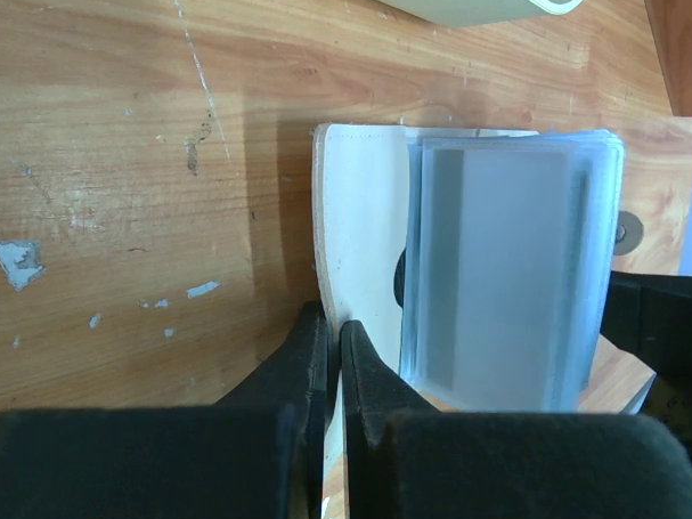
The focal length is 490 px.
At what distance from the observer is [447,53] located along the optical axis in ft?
0.586

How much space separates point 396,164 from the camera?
15.6cm

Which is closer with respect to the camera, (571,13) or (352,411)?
(352,411)

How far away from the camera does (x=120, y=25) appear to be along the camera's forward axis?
3.93 inches

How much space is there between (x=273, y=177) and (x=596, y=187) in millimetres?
90

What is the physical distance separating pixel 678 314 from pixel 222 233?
184 mm

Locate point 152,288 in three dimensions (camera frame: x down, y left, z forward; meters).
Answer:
(0.007, 0.045, 0.115)

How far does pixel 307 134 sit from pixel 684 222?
539mm

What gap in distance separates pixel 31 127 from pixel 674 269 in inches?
23.98

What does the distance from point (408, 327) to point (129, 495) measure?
5.90 inches

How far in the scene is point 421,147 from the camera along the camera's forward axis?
165 mm

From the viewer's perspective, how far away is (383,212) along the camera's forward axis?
0.154 meters

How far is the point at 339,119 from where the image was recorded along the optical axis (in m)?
0.147

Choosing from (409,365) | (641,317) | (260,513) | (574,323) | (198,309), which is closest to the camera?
(260,513)

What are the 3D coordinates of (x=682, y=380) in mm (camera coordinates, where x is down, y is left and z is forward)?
(54, -149, 216)

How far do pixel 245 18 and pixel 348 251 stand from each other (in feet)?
0.210

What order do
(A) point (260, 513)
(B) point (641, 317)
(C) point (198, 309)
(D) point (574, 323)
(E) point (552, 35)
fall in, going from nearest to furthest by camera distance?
(A) point (260, 513), (C) point (198, 309), (D) point (574, 323), (B) point (641, 317), (E) point (552, 35)

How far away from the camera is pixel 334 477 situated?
0.177 metres

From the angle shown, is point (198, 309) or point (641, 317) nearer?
point (198, 309)

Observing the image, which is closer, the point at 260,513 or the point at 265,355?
the point at 260,513

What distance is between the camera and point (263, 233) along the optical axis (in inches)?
5.31

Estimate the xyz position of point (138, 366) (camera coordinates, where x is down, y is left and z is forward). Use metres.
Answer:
(0.025, 0.049, 0.115)

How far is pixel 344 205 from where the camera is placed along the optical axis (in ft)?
0.436
